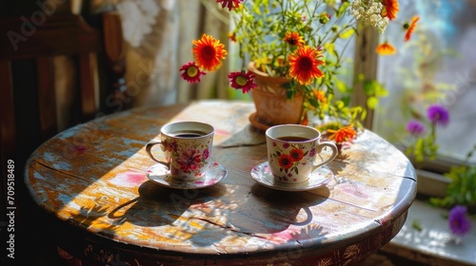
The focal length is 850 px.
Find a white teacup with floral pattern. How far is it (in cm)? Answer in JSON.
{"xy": [295, 152], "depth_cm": 152.1}
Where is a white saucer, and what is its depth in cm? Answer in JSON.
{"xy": [308, 184], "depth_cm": 155.1}
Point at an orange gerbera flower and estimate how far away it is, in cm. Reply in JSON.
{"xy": [306, 65], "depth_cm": 157.1}
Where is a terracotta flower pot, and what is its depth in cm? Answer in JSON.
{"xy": [273, 102], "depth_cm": 179.0}
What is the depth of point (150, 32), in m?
2.239
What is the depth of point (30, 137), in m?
2.146
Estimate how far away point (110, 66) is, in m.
2.151
